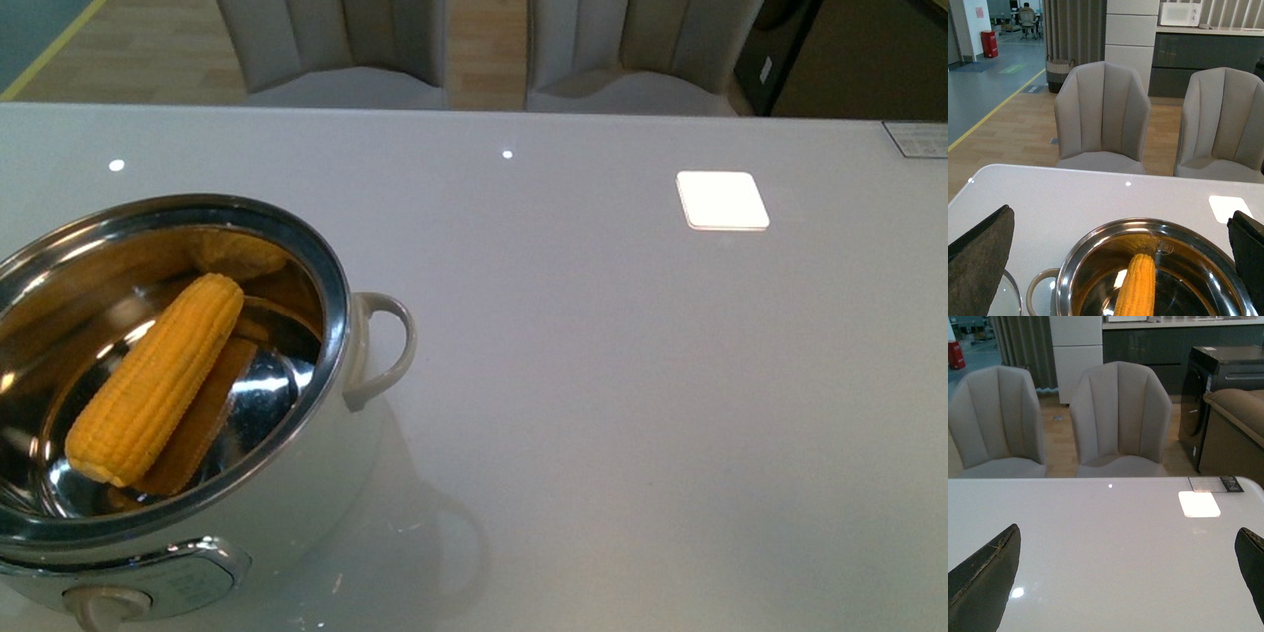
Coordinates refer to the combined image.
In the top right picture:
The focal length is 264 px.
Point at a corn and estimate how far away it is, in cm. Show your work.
Location: (1136, 286)
Opposite edges: (1122, 284), (1154, 286)
Span in the image = sqrt((1154 - 1122)^2 + (286 - 284)^2) = 32 px
Actual span ≈ 4.2 cm
Distance from the camera = focal length * actual span / span in the image = 264 * 4.2 / 32 = 34.6 cm
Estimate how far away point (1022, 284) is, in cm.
46.8
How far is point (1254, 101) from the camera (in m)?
1.253
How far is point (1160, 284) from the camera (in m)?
0.414
